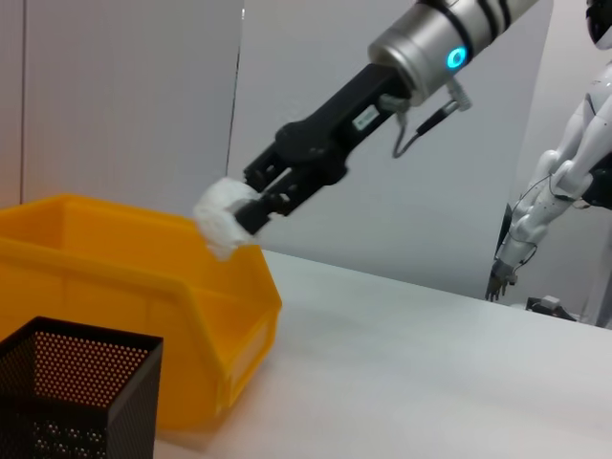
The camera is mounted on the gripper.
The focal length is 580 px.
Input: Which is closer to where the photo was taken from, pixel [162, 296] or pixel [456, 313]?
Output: Pixel [162, 296]
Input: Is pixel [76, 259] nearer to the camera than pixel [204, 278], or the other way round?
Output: Pixel [76, 259]
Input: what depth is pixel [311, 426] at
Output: 447 millimetres
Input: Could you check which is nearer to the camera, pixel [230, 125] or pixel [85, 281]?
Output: Pixel [85, 281]
